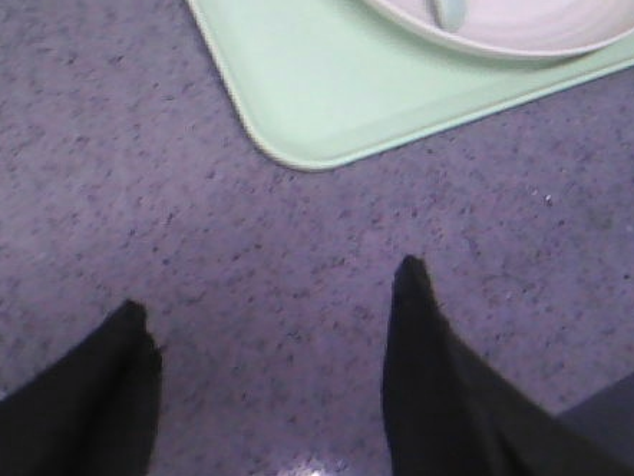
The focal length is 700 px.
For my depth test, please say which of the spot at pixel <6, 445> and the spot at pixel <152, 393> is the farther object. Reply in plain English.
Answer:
It's the spot at pixel <152, 393>.
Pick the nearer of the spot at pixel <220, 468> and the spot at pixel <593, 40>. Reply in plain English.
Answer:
Going with the spot at pixel <220, 468>.
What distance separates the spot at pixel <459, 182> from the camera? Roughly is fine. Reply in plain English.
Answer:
It's about 35 cm away.
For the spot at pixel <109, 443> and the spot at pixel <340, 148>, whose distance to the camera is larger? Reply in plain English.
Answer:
The spot at pixel <340, 148> sits farther back.
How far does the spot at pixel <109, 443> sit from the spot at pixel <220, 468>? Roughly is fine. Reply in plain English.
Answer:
They're about 20 cm apart.
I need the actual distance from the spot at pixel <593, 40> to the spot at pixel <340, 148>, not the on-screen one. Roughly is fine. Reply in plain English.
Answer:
It comes to 14 cm.
